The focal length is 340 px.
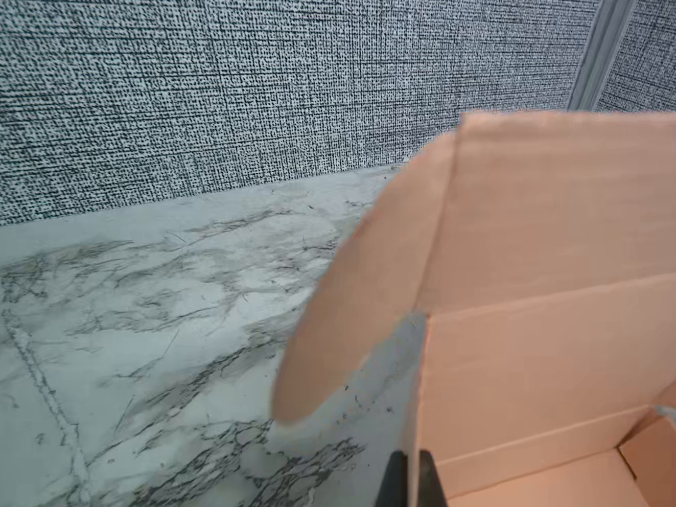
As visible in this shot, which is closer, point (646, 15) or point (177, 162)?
point (177, 162)

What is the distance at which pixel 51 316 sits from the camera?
0.285 m

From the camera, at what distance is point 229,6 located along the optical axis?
0.385 metres

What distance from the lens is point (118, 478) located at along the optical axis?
194 mm

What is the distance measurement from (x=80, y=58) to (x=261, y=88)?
15.5 cm

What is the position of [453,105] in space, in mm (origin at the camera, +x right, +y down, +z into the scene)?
(182, -213, 516)

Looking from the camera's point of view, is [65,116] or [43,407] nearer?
[43,407]

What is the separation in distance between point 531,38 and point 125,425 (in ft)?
2.142

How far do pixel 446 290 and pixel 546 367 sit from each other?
2.37 inches

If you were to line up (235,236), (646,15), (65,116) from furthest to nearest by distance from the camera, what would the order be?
(646,15), (65,116), (235,236)

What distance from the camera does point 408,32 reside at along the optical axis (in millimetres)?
448

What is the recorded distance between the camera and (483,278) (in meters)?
0.069

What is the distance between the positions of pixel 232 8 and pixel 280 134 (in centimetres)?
12.2

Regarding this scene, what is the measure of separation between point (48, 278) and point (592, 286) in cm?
37.3

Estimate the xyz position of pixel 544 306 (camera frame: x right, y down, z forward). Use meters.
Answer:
(0.052, 0.013, 0.078)

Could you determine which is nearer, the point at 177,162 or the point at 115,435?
the point at 115,435

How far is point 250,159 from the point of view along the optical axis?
1.511 feet

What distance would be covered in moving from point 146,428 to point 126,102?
31.3 centimetres

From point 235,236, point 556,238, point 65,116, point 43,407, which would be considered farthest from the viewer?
point 65,116

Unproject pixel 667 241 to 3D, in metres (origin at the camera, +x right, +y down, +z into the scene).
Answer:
(0.075, -0.003, 0.066)

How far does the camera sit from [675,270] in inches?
2.93

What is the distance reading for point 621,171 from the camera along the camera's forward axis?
0.051m

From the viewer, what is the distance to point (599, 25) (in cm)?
52.2
